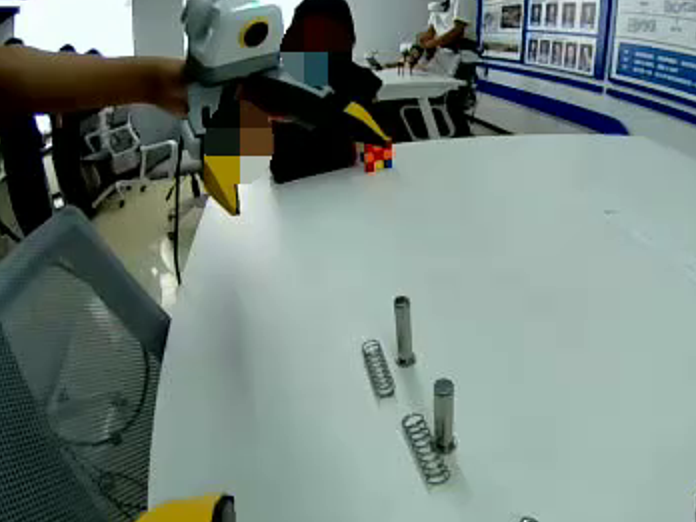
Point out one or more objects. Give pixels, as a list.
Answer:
- mesh chair (39,407)

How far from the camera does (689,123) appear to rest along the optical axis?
5.826ft

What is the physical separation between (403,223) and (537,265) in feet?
0.62

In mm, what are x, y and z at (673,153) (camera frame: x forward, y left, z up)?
(871, -850, 327)

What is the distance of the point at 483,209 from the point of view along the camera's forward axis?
1.866ft

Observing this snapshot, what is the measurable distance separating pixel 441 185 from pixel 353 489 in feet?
1.75

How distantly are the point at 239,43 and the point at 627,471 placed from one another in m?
0.41

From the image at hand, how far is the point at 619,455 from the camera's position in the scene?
0.21 metres

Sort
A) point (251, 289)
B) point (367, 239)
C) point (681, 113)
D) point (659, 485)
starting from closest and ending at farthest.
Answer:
point (659, 485) → point (251, 289) → point (367, 239) → point (681, 113)

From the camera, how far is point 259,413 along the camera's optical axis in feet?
0.98

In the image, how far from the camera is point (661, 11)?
5.691 feet

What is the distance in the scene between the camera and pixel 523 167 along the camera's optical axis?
73.3cm

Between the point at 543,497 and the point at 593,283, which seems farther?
the point at 593,283

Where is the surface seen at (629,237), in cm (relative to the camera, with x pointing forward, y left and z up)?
(46.6, -36.4, 3.9)

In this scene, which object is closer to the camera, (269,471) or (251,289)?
(269,471)

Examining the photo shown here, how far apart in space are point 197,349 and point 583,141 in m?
0.99

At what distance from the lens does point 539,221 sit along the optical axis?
0.53 metres

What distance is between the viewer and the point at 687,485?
174 millimetres
